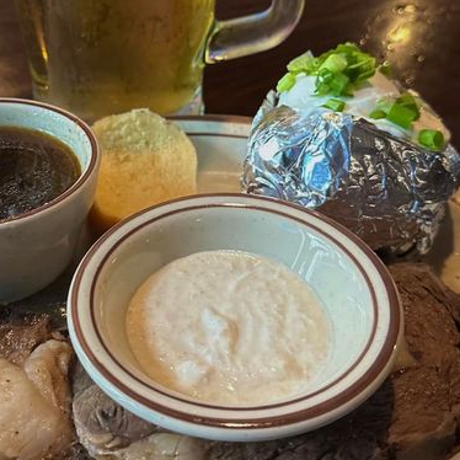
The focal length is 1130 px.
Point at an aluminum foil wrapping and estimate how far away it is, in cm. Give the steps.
Location: (353, 175)
Opposite edges: (250, 135), (444, 209)
Size in the image = sqrt((444 - 250)**2 + (209 - 135)**2) = 208 px
Actual size ~ 8.7 cm
Distance from the camera = focal length * actual size / size in the image = 1130 * 8.7 / 208 = 47.3 cm
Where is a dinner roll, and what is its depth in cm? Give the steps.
Location: (140, 165)
Opposite edges: (95, 225), (172, 122)
Size in the image = sqrt((172 - 95)**2 + (225 - 122)**2) = 129 px
Actual size ~ 5.9 cm
Distance from the camera = focal length * actual size / size in the image = 1130 * 5.9 / 129 = 51.7 cm
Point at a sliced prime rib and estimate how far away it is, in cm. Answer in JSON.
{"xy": [335, 448], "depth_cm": 38.1}
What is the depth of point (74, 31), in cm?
53.3
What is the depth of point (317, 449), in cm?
38.1
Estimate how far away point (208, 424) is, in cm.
36.0
